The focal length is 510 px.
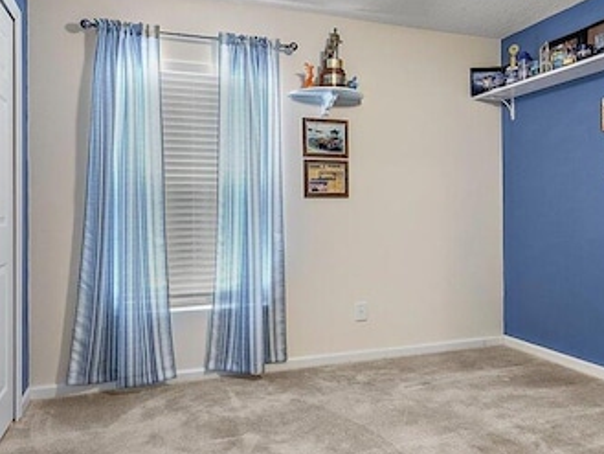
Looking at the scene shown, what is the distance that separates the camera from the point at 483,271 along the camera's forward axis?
419 centimetres

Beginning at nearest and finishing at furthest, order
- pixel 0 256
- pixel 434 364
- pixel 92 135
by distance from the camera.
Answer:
pixel 0 256, pixel 92 135, pixel 434 364

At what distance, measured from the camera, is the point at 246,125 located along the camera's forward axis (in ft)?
10.9

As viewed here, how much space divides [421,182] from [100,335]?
2539mm

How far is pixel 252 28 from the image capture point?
3444mm

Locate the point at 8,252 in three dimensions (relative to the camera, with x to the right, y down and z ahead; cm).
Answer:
(-151, 13, 258)

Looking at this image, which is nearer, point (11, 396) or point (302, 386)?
point (11, 396)

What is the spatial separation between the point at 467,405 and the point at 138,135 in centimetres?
247

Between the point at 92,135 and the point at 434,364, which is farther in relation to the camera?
the point at 434,364

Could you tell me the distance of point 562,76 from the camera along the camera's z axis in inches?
135

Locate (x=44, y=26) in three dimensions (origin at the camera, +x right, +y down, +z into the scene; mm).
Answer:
(-1554, -1209, 2987)

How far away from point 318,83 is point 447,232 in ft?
5.25

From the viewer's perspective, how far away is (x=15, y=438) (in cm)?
245

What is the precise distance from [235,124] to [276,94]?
13.9 inches

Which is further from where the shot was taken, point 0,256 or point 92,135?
point 92,135

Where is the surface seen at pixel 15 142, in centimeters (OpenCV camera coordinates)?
(-154, -46, 267)

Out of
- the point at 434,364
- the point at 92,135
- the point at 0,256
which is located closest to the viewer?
the point at 0,256

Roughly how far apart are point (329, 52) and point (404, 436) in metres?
2.45

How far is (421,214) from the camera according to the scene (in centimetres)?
399

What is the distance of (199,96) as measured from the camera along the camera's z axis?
3.29m

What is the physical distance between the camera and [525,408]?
2846mm

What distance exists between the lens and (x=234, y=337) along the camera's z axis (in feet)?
10.9

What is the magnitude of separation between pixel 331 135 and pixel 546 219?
5.62ft
